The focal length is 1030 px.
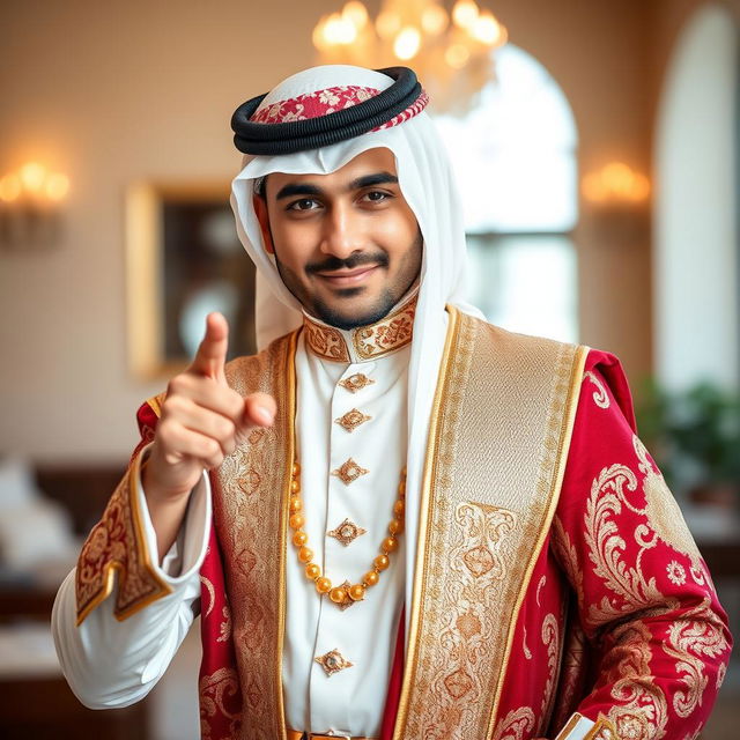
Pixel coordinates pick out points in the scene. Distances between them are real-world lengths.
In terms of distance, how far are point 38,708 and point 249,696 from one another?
8.36ft

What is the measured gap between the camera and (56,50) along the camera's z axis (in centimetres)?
759

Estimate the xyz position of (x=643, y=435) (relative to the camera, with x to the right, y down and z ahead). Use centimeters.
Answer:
(184, 44, 694)

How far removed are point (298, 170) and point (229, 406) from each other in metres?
0.45

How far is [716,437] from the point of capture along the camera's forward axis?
6.58m

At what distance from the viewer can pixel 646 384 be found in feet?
22.9

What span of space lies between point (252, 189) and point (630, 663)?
958mm

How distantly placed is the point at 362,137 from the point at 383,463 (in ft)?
1.67

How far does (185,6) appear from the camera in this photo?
24.9 ft

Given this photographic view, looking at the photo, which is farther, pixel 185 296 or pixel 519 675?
pixel 185 296

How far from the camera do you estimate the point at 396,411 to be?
1669 millimetres

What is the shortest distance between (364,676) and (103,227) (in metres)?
6.65

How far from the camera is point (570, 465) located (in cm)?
155

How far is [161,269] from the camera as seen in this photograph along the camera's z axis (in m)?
7.73

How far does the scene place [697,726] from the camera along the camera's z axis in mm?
1444

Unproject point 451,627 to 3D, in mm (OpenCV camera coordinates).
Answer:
(119, 375, 1501)

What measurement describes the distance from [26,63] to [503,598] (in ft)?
23.5

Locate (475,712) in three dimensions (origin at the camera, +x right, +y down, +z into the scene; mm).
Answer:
(154, 498, 1497)

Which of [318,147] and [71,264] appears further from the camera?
[71,264]

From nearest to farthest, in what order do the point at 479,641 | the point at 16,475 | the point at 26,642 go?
the point at 479,641 → the point at 26,642 → the point at 16,475

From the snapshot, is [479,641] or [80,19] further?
[80,19]

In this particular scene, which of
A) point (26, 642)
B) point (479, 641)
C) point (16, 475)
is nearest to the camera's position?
point (479, 641)

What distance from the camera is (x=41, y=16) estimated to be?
24.9 feet
